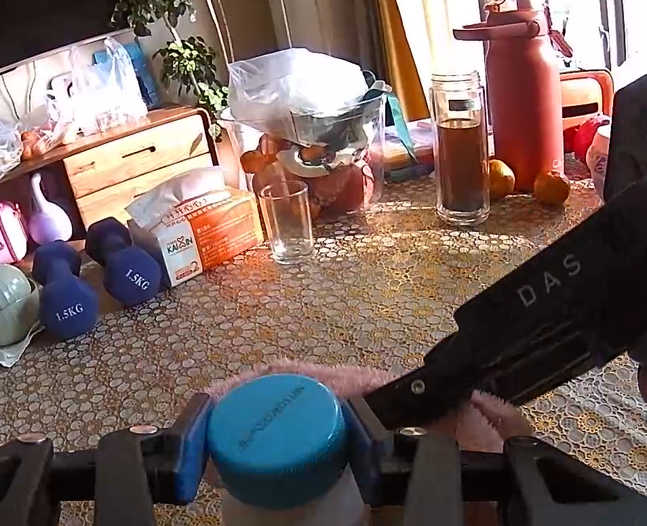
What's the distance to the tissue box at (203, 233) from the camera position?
Approx. 53.3 centimetres
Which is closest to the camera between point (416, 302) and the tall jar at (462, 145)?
Point (416, 302)
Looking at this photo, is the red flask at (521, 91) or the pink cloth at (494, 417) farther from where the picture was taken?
The red flask
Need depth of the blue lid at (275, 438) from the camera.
Approx. 10.8 centimetres
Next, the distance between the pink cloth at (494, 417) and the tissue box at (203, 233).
Approx. 42.5 centimetres
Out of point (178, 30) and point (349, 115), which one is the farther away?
Point (178, 30)
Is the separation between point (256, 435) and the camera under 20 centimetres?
Yes
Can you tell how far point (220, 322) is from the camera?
Approx. 46.1 centimetres
